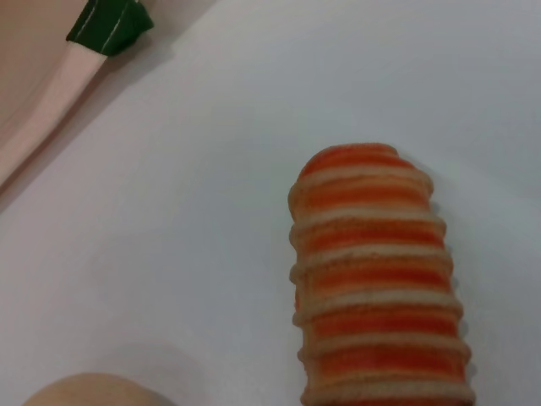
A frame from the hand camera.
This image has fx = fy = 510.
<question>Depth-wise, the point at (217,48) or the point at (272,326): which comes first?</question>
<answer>The point at (272,326).</answer>
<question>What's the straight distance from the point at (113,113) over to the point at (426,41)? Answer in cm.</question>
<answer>17.9 centimeters.</answer>
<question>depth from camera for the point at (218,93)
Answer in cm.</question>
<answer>28.8 centimeters.</answer>
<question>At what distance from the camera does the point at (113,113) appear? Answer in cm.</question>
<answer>29.2 centimeters.</answer>
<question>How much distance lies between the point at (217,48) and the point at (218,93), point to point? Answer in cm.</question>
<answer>3.4 centimeters.</answer>
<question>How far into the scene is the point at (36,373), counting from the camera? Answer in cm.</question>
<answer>22.7 centimeters.</answer>
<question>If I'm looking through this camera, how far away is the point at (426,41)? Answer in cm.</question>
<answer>28.3 centimeters.</answer>
